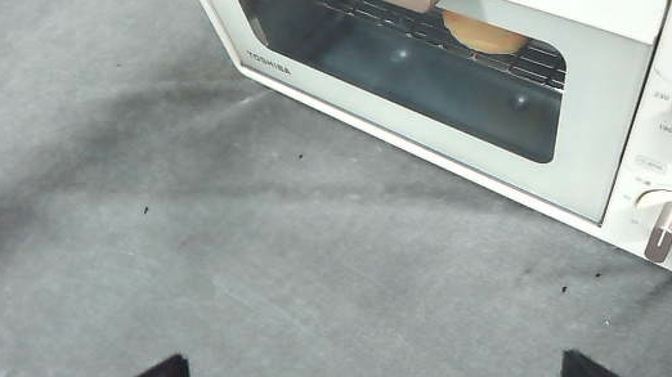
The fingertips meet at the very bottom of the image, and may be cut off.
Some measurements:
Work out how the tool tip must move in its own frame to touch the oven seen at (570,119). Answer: Measured from the fingertips in the tool frame, the oven seen at (570,119) lies 0.093 meters to the right, 0.022 meters up and 0.175 meters forward.
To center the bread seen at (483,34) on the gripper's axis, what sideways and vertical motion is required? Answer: You'd move 0.058 meters to the right and 0.058 meters up.
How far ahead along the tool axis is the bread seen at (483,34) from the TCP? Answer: Around 0.227 meters forward.
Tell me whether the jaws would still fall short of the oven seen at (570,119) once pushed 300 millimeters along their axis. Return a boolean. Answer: False
